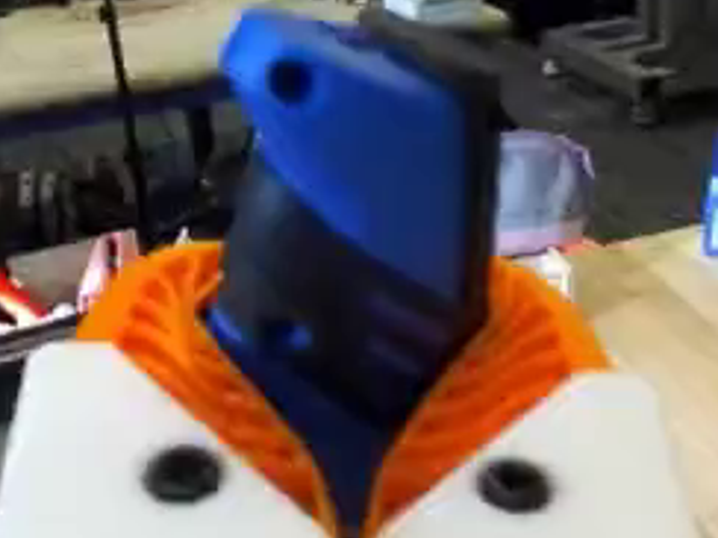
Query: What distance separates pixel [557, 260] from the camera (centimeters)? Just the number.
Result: 88.4
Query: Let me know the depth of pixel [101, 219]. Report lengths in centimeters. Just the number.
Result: 274.3
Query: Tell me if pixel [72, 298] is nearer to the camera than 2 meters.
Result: yep
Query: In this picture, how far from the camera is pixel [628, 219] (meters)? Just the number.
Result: 3.078
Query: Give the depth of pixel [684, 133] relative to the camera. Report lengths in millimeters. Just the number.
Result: 3660
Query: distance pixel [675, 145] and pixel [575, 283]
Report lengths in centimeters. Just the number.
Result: 281.0
